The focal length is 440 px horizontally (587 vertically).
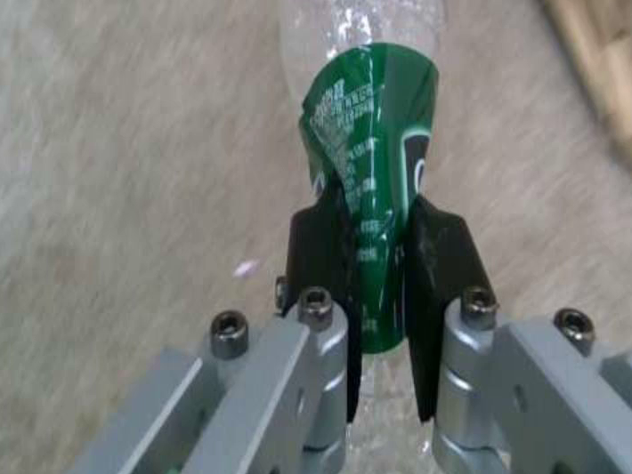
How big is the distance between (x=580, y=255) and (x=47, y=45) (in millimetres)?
319

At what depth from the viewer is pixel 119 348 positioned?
202 mm

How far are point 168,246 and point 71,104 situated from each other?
0.242 ft

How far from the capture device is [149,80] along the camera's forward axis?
0.230m

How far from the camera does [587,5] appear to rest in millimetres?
292

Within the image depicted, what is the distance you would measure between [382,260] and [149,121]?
0.526ft

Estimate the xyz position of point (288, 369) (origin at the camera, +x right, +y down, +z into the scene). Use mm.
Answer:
(-4, 16, 72)

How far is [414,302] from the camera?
0.347 feet

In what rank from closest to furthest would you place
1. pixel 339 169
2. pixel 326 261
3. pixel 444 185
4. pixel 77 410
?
pixel 326 261 < pixel 339 169 < pixel 77 410 < pixel 444 185

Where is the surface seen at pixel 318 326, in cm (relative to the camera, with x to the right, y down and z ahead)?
(0.1, 1.3, 8.6)

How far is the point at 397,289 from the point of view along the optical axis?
0.116 metres

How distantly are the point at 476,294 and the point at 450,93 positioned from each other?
207 mm

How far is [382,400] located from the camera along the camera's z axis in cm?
22.2

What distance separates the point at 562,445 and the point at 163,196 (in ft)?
0.643

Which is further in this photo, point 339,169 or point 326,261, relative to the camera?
point 339,169

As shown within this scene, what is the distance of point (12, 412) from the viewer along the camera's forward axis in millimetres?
189

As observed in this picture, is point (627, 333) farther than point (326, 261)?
Yes

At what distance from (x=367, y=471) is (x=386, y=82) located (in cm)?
15.4

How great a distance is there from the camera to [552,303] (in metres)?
0.256

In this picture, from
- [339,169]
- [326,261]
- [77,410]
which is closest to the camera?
[326,261]

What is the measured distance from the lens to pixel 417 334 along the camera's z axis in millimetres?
104

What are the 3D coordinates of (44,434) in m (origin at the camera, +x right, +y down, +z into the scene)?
(-0.115, 0.063, 0.190)

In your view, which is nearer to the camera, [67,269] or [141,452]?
[141,452]
